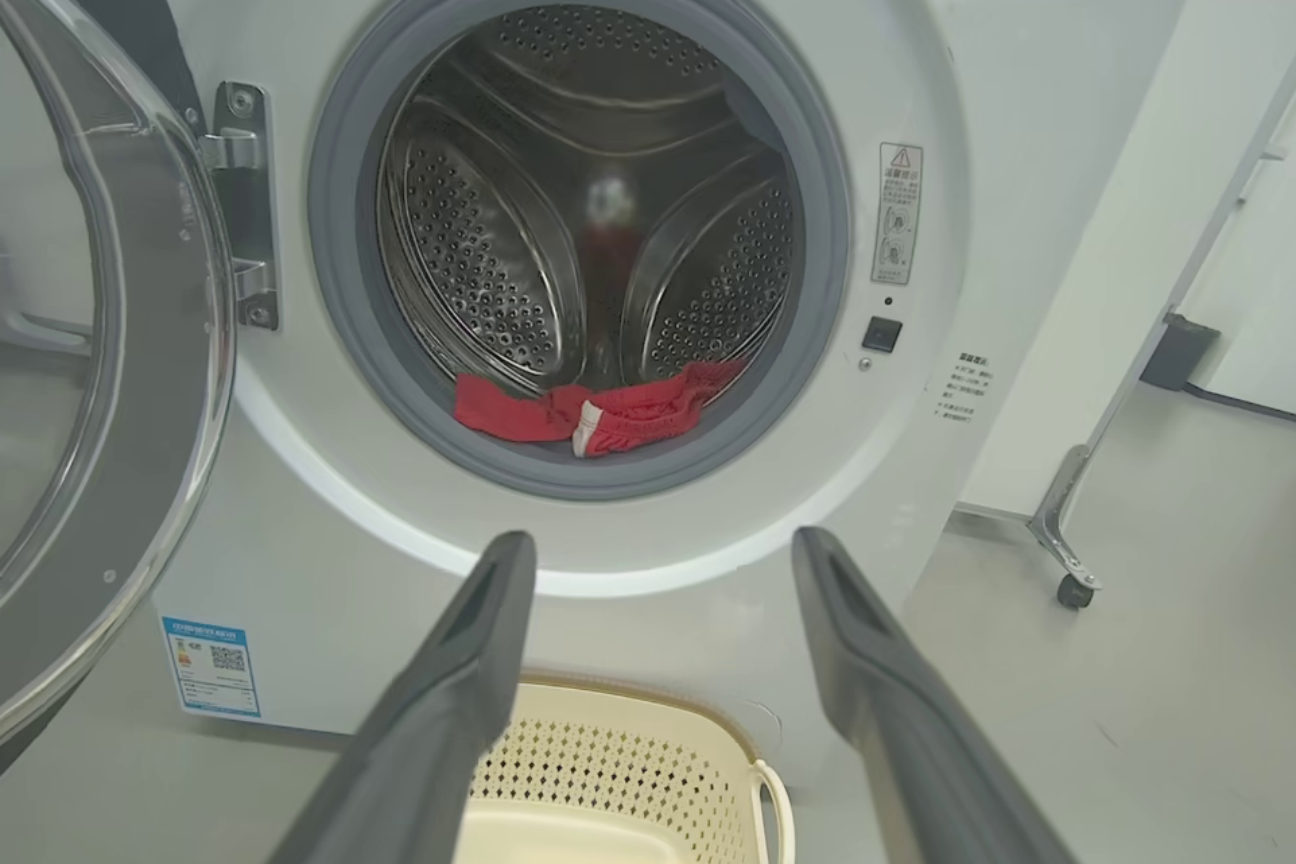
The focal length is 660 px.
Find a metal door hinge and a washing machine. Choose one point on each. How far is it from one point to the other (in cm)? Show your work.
Metal door hinge: at (235, 147), depth ≈ 35.3 cm
Washing machine: at (473, 214), depth ≈ 69.4 cm
Offset in the image plane ≈ 10.5 cm
Depth offset = 69.4 - 35.3 = 34.1 cm
Total distance = sqrt(offset in the image plane^2 + depth offset^2) = sqrt(10.5^2 + 34.1^2) = 35.7 cm
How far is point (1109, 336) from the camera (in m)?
1.047
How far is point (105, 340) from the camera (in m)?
0.278
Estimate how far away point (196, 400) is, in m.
0.273
